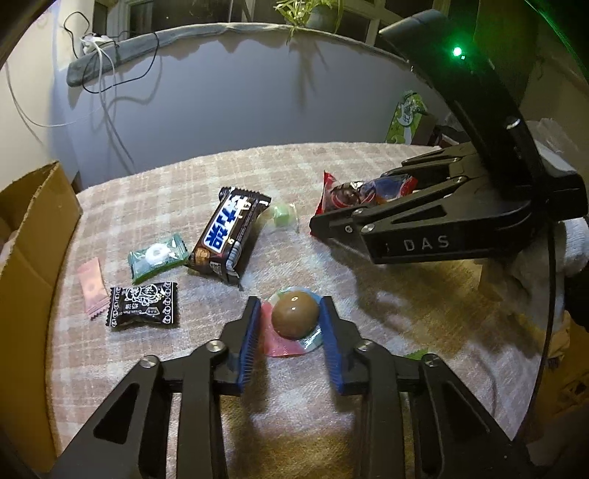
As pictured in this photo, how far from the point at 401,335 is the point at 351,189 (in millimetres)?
106

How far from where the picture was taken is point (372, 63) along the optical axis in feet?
1.826

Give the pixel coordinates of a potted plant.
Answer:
(313, 11)

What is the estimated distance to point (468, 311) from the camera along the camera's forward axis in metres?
0.143

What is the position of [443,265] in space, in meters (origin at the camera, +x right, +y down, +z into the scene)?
(0.141, 0.019, 0.173)

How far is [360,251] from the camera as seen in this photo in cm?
17.2

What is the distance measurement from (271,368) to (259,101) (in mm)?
659

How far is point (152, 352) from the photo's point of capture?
103 millimetres

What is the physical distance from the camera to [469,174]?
0.274 ft

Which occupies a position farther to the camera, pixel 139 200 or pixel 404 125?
pixel 404 125

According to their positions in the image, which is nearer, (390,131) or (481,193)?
(481,193)

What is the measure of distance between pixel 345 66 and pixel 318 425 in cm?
82.6

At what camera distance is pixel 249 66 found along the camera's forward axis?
46.3 centimetres

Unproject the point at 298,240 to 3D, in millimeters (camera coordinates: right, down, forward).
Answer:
(6, -3, 172)

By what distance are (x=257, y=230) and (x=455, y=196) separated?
136 millimetres

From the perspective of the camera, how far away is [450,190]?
0.087 metres

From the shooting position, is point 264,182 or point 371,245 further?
point 264,182

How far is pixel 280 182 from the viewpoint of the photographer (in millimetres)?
215
